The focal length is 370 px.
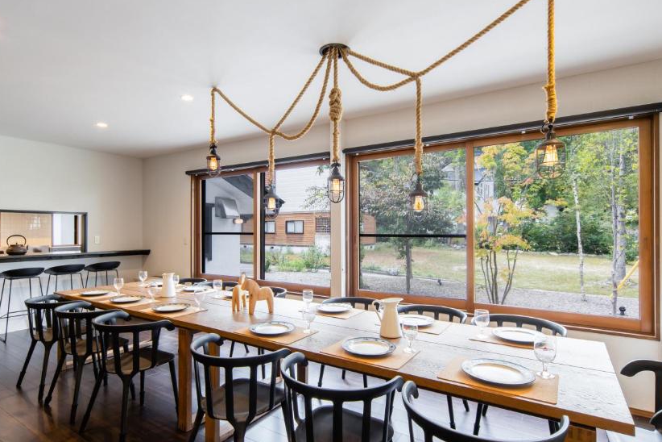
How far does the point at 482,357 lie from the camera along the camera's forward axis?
71.1 inches

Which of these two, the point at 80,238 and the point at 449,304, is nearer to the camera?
the point at 449,304

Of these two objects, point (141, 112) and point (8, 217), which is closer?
point (141, 112)

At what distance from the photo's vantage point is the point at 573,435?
1.30m

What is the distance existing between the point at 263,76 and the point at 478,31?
1614 mm

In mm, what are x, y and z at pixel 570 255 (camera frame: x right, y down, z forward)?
(2016, 291, 3137)

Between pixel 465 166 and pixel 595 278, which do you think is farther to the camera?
pixel 465 166

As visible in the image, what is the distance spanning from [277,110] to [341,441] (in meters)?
3.22

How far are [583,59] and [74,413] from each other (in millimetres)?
4445

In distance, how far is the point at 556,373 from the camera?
1.62 meters

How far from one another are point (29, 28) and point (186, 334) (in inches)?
85.5

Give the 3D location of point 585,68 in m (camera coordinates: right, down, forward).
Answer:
(1.95, -1.17, 2.89)

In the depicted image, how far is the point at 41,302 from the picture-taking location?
114 inches

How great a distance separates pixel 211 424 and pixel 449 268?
252 cm

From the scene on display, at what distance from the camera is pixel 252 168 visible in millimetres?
5108

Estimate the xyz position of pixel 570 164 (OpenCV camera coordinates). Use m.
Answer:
(2.01, -0.47, 3.14)

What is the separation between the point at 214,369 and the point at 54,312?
150 cm

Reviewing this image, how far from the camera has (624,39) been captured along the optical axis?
245cm

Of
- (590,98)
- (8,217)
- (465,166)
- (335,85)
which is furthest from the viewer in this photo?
(8,217)

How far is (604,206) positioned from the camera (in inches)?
118

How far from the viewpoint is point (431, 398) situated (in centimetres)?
298

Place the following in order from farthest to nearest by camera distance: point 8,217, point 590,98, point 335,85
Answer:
point 8,217, point 590,98, point 335,85

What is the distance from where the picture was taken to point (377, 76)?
305 cm
